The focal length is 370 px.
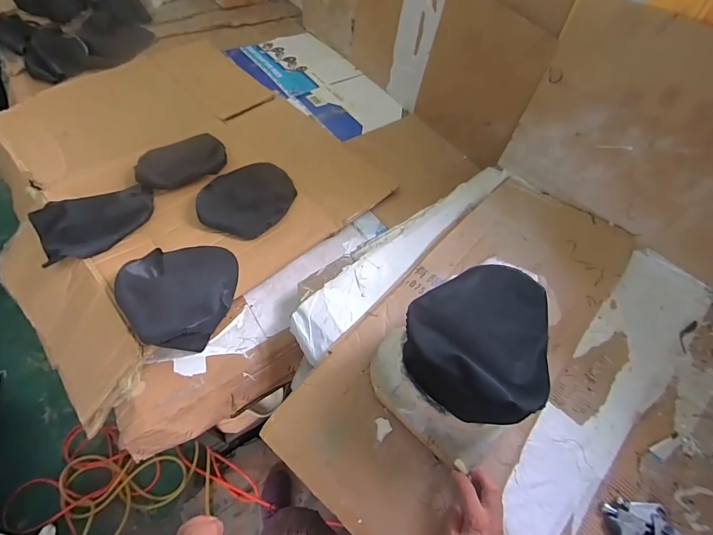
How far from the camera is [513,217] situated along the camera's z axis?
3.008 feet

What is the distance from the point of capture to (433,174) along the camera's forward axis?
1.104 metres

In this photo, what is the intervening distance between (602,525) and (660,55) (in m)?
0.854

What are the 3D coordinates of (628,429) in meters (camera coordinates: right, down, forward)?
(0.492, 0.293, 0.678)

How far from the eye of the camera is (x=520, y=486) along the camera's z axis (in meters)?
0.617

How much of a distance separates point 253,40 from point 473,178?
3.799 feet

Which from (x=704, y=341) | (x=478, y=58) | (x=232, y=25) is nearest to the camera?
(x=704, y=341)

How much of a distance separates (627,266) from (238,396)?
925 millimetres

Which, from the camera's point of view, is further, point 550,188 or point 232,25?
point 232,25

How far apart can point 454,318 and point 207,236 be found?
67.5cm

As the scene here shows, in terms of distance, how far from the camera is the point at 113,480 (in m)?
1.271

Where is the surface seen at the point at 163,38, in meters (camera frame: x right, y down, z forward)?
(-0.765, -0.905, 1.480)

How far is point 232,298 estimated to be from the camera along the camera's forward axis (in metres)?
0.878

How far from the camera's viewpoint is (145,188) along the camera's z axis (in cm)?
103.6

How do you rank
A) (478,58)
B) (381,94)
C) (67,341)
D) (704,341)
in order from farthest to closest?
(381,94) > (478,58) > (67,341) > (704,341)

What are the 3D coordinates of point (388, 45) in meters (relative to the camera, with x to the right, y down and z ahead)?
(0.111, -0.781, 1.317)

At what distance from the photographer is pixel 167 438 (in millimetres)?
799

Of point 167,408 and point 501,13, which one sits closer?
point 167,408

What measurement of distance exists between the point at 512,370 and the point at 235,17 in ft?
6.002

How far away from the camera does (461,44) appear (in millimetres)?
1037

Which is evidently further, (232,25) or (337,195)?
(232,25)

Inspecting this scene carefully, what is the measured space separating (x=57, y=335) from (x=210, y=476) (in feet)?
2.118

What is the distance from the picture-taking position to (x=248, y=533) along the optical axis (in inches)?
44.96
